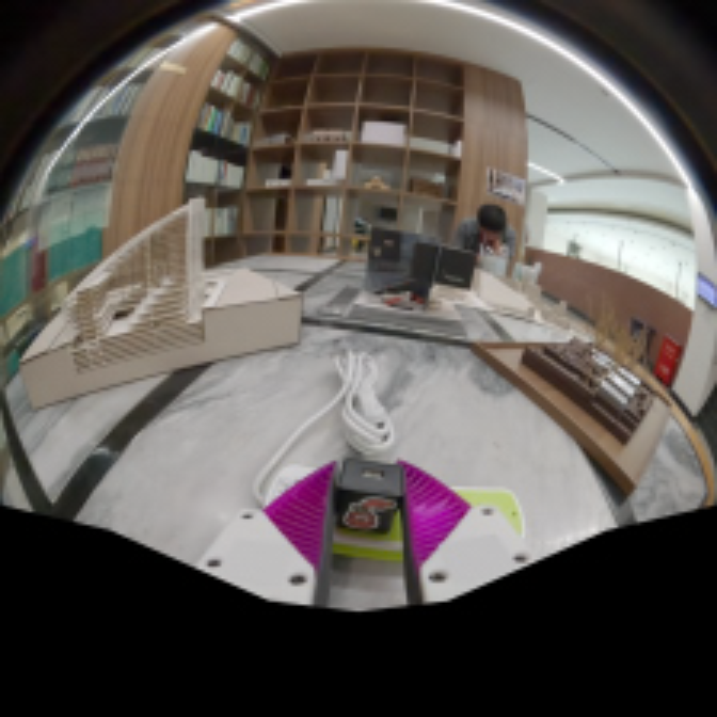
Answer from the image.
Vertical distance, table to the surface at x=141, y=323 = 86 millimeters
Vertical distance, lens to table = 206 millimeters
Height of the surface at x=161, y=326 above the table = 75 millimeters
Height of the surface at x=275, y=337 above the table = 22 millimeters
